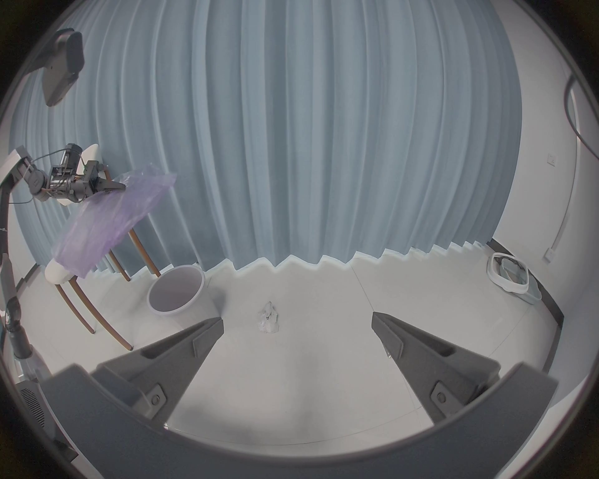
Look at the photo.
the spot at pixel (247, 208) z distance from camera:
27.8in.
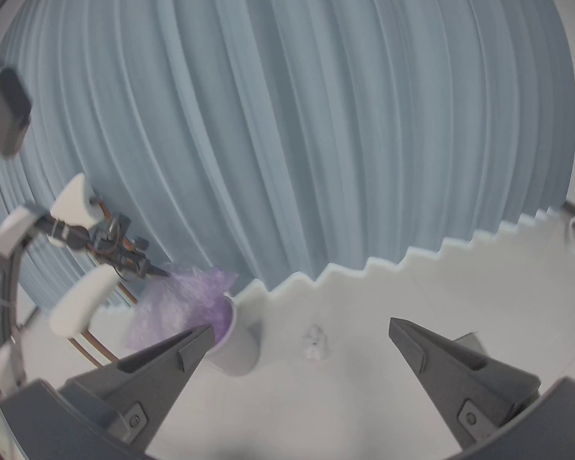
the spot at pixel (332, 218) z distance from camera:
28.6in.
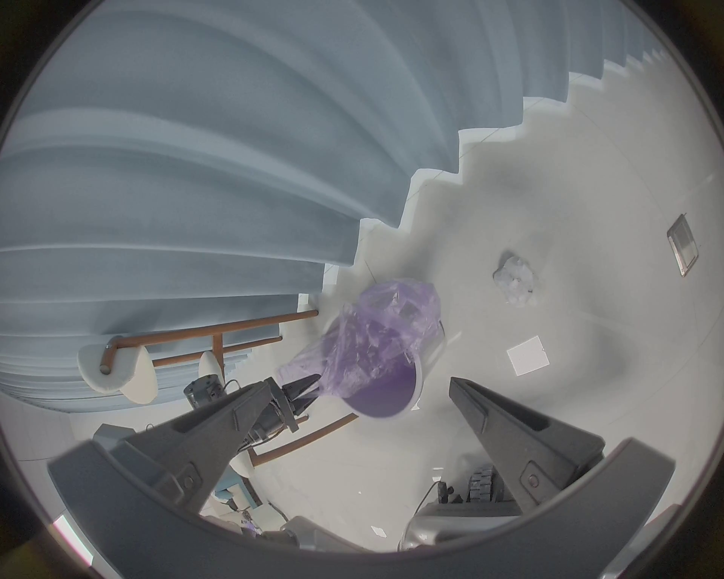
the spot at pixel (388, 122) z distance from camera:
10.9in.
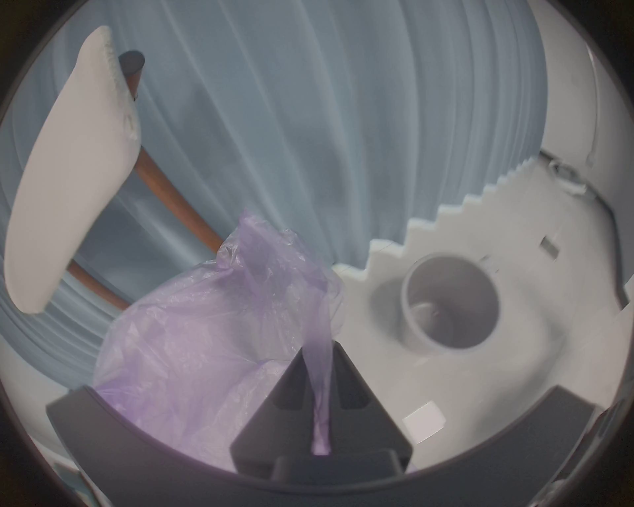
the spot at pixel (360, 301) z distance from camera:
22.9in.
